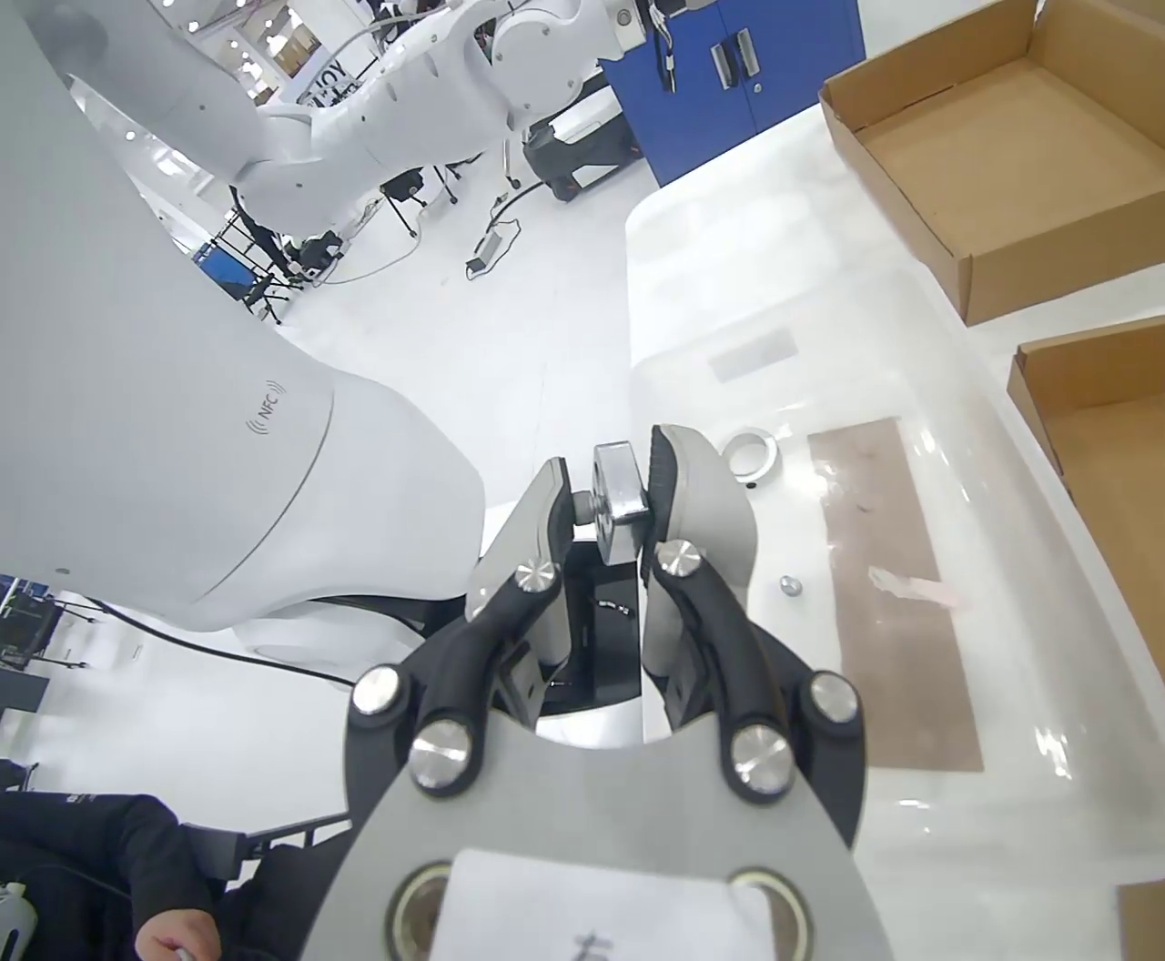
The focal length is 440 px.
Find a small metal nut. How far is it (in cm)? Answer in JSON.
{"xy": [791, 584], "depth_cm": 28.8}
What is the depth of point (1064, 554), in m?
0.21
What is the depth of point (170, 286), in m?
0.23
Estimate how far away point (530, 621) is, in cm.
8.0
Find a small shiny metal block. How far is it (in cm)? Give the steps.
Pixel: (619, 505)
Edge pixels: (610, 443), (628, 562)
Size in the image = sqrt((628 - 610)^2 + (562 - 443)^2) = 120 px
Real size: about 3.3 cm
Distance from the camera = focal length * real size / size in the image = 440 * 3.3 / 120 = 12.1 cm
